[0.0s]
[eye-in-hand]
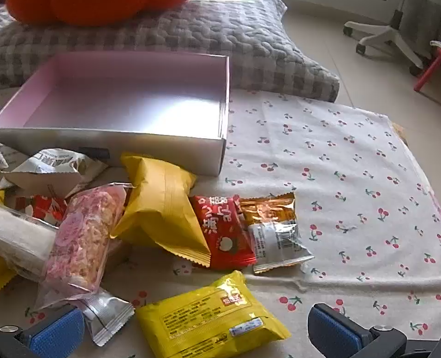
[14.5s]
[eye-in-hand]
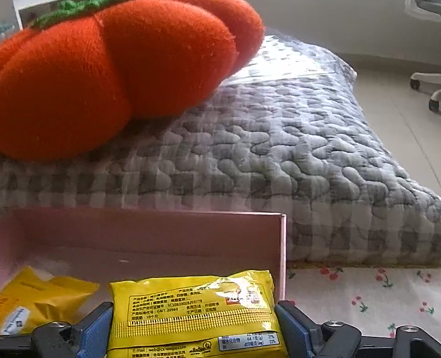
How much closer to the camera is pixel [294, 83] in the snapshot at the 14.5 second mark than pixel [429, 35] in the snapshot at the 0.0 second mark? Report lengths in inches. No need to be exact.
50 inches
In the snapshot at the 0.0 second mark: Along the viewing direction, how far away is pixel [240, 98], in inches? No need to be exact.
18 inches
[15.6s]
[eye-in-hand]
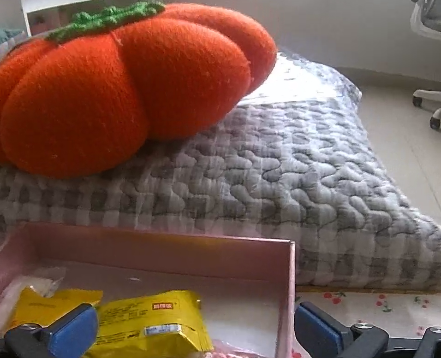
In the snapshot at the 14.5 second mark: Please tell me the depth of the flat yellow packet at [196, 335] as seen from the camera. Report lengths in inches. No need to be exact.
4 inches
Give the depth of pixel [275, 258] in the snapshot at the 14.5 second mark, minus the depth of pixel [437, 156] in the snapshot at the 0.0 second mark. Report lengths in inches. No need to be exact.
-31 inches
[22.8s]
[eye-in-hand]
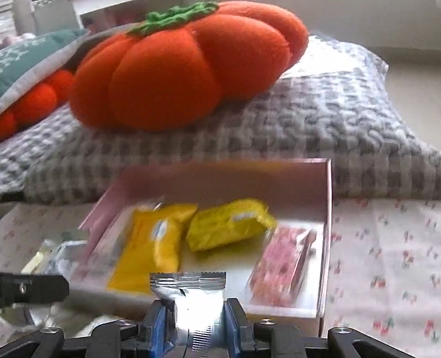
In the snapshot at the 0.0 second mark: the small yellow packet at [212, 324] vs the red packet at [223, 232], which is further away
the red packet
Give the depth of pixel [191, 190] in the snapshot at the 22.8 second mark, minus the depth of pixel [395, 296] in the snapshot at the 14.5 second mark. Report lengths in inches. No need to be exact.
8 inches
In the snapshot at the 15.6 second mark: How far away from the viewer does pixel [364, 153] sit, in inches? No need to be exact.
13 inches
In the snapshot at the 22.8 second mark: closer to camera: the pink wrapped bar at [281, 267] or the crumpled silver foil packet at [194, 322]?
the crumpled silver foil packet
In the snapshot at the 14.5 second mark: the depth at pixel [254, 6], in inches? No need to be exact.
72 inches
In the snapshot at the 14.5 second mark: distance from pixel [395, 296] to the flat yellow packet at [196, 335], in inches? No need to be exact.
7 inches
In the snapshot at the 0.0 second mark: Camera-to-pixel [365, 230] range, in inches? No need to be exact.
12 inches
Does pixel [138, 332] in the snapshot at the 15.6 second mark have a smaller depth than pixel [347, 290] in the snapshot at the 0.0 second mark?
yes
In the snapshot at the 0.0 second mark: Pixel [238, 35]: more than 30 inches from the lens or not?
no
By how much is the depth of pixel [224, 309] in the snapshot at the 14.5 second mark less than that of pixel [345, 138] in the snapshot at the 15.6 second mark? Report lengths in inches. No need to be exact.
9 inches
